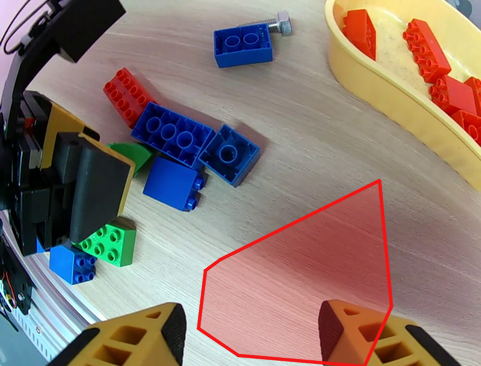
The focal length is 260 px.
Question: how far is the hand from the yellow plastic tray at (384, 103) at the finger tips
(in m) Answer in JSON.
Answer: {"result_m": 0.167}

